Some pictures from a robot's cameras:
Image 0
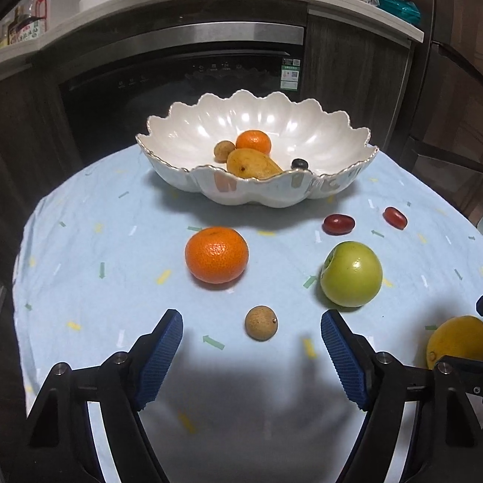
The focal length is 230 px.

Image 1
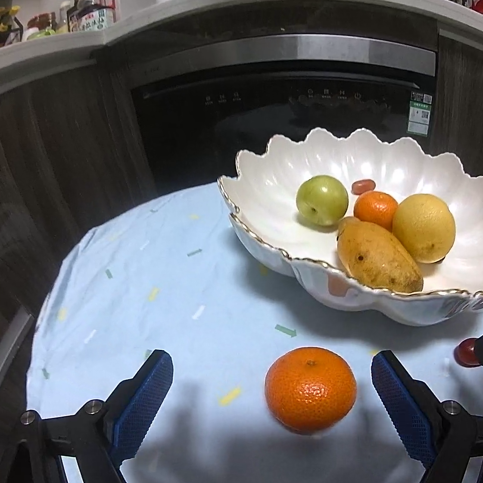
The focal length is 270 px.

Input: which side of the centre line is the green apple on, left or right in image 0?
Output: Right
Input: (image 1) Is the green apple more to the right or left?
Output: Right
